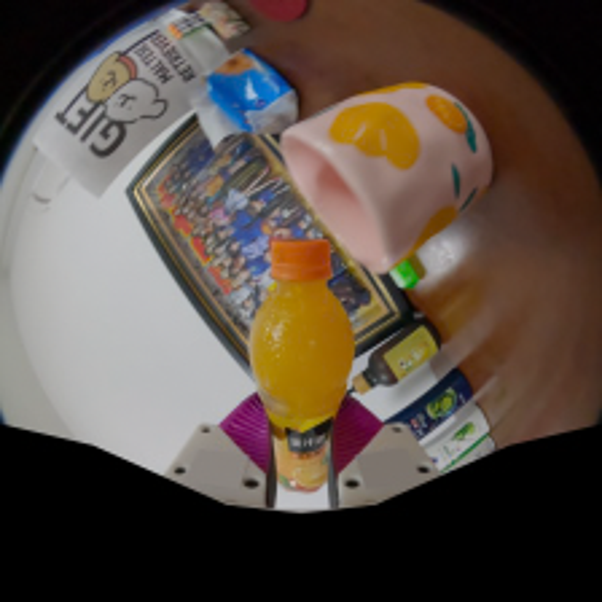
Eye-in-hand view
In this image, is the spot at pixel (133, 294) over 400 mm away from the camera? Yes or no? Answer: Yes
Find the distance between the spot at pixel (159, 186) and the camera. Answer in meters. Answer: Roughly 0.407 m.
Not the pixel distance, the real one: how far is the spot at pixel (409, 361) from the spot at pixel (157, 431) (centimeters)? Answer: My estimate is 82.3 cm.
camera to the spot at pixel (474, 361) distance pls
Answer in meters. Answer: It's roughly 0.269 m from the lens.
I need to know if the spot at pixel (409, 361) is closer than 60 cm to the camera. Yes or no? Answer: Yes
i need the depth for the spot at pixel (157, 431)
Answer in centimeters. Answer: About 60.8 cm from the camera.
